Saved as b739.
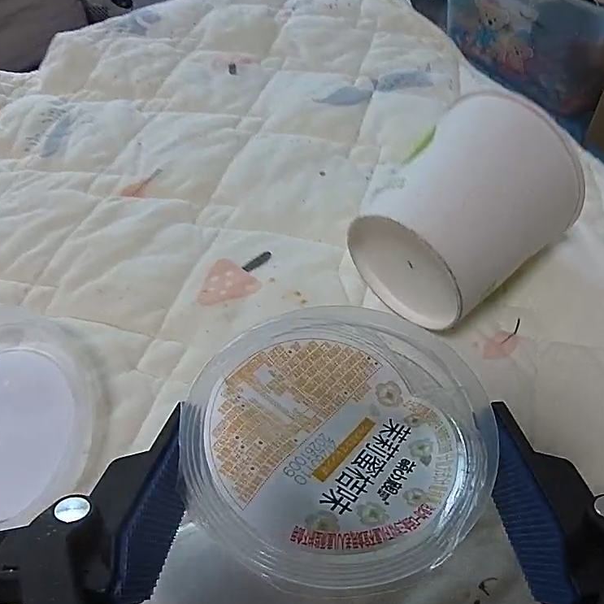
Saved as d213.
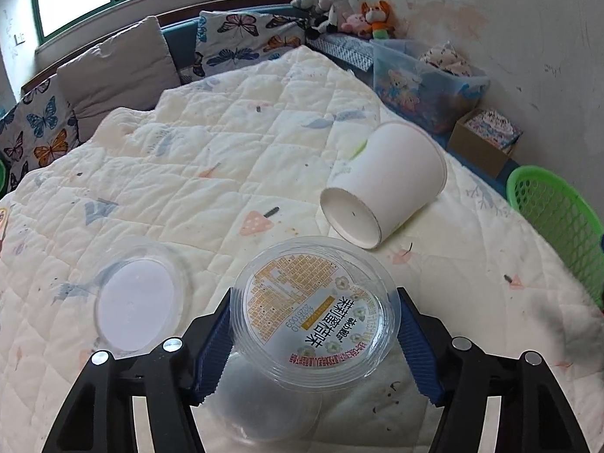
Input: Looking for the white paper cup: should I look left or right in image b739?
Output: right
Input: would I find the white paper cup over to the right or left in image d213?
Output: right
